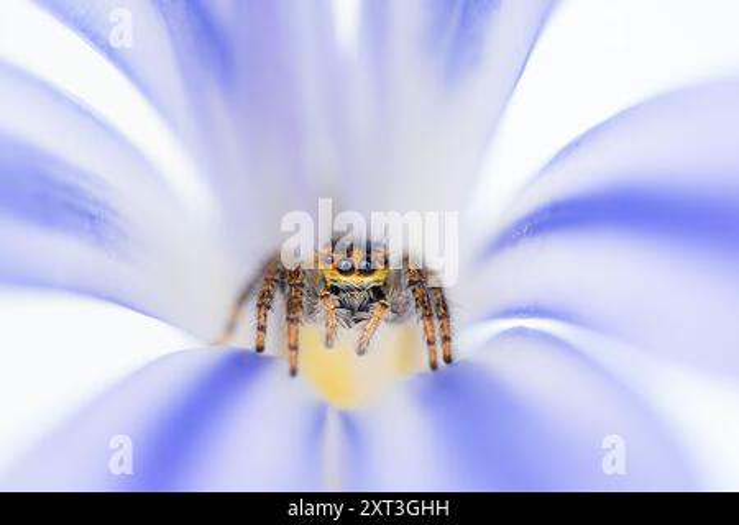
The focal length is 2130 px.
Operator: From the camera's point of view, is the spider @ (347, 299) more than 39 mm away? (Y/N)
Robot: Y.
Operator: Find the distance between the flower petal @ (513, 427) and the camera.
Robot: 74 mm.
Operator: Less than 37 mm between the lens and point (590, 284)? (Y/N)
Robot: N.
Operator: Is distance camera to point (174, 320) smaller than 41 mm? (Y/N)
Robot: N.
